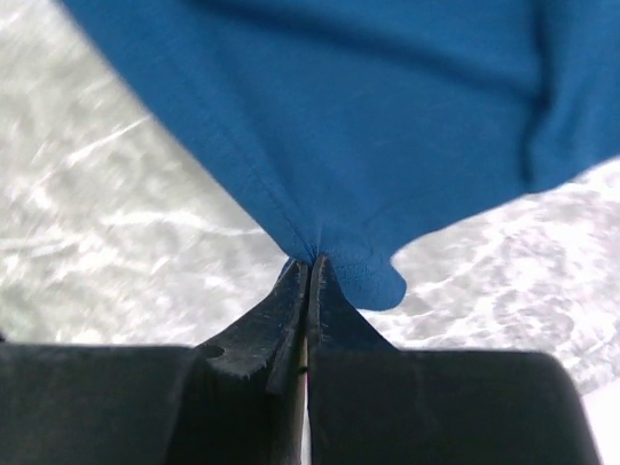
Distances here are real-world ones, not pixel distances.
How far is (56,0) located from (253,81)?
8.7cm

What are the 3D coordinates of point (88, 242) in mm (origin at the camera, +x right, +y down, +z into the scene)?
(-112, 5, 233)

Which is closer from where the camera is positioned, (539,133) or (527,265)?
(539,133)

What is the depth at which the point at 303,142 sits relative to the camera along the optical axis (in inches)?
8.63

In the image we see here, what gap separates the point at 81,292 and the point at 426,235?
0.633 feet

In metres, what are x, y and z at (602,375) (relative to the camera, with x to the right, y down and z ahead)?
(0.223, 0.109, 0.337)

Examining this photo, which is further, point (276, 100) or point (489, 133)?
point (489, 133)

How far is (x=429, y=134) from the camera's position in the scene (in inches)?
9.18

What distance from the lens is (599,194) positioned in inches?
10.76

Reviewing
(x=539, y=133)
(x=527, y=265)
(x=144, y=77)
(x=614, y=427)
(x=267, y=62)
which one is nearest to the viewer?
(x=144, y=77)

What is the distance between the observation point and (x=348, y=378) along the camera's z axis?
33mm

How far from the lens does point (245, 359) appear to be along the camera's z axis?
0.07 meters

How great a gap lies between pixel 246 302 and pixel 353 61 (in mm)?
144

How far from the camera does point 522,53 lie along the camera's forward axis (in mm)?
218

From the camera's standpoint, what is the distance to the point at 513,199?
0.26 meters

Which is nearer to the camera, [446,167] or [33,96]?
[33,96]

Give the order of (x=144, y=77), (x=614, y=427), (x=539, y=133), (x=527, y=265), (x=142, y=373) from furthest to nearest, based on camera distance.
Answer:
(x=614, y=427) → (x=527, y=265) → (x=539, y=133) → (x=144, y=77) → (x=142, y=373)

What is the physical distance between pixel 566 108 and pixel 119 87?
0.720 feet

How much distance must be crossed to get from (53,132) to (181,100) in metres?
0.07

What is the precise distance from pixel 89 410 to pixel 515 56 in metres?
0.24

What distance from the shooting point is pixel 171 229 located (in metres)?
0.24

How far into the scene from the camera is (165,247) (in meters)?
0.24

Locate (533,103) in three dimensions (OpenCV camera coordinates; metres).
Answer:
(0.117, -0.068, 0.228)
